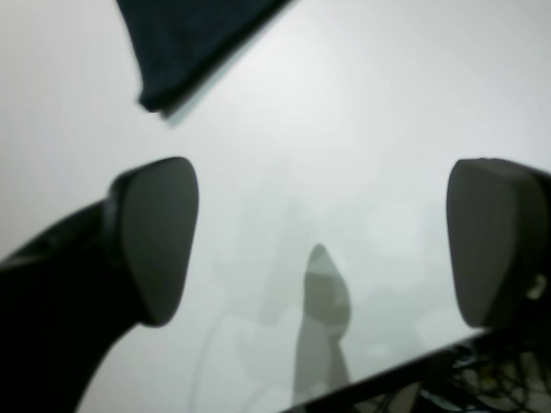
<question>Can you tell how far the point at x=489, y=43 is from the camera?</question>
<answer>about 13.3 centimetres</answer>
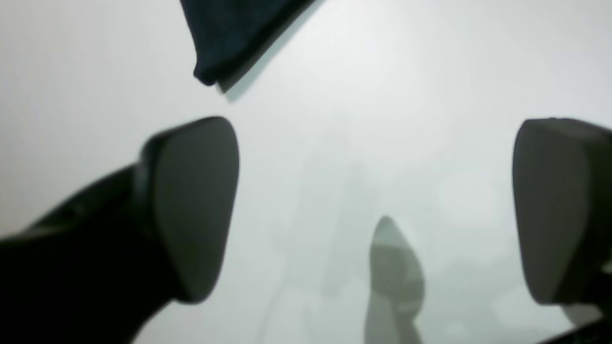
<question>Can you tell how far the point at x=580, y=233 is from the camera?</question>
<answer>about 5.8 centimetres</answer>
